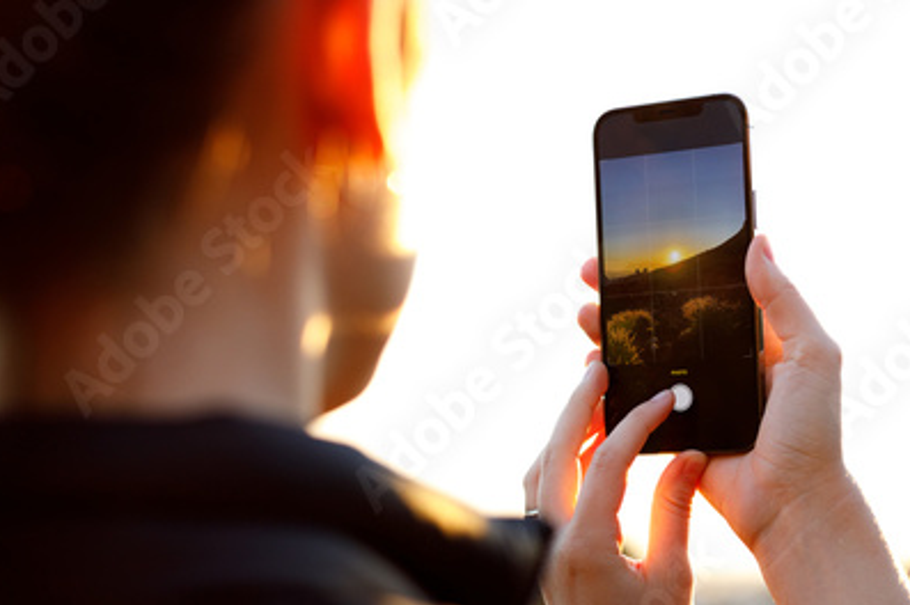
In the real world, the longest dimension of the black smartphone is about 14.2 centimetres.
